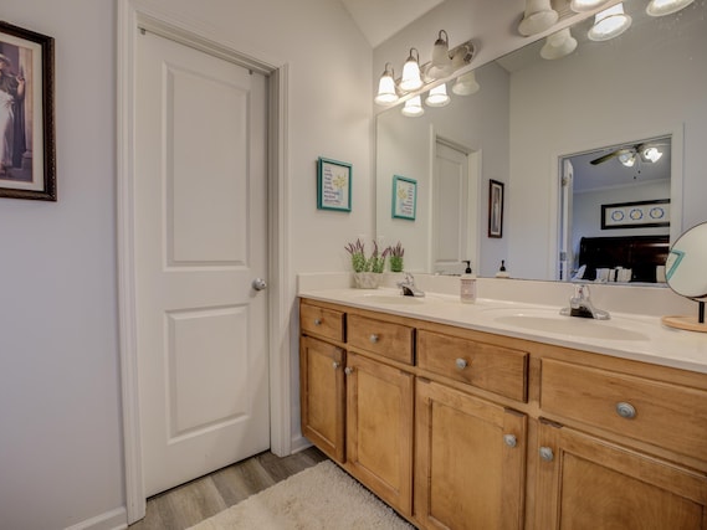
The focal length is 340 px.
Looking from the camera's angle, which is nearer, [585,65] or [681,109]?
[681,109]

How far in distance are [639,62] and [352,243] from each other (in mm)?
1494

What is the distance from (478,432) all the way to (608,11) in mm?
1575

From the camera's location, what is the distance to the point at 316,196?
6.35 ft

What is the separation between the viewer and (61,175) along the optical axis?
4.09 feet

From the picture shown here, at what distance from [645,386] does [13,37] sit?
6.69 feet

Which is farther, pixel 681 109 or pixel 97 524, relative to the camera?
pixel 97 524

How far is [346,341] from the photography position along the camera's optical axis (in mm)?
1551

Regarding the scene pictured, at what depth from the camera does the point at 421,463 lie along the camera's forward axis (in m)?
1.21

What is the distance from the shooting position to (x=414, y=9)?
190cm

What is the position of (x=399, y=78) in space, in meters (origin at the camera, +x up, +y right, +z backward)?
(1.11, 0.28, -2.04)

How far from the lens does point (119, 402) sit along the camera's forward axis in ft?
4.54

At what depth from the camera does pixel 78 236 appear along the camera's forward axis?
4.20 feet

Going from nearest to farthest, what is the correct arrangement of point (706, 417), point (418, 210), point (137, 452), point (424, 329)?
point (706, 417) < point (424, 329) < point (137, 452) < point (418, 210)

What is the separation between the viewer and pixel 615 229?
1.29 meters

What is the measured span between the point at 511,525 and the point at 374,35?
2465 mm

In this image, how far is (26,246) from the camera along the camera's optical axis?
1.19m

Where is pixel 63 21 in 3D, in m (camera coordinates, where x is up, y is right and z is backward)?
(0.85, -1.01, -1.23)

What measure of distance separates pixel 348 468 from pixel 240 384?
2.24 ft

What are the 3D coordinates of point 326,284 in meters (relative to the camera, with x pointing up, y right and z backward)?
(-0.11, -0.15, -1.97)

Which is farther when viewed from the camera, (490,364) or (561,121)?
(561,121)

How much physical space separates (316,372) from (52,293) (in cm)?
110

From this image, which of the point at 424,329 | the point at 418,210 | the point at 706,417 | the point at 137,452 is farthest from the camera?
the point at 418,210
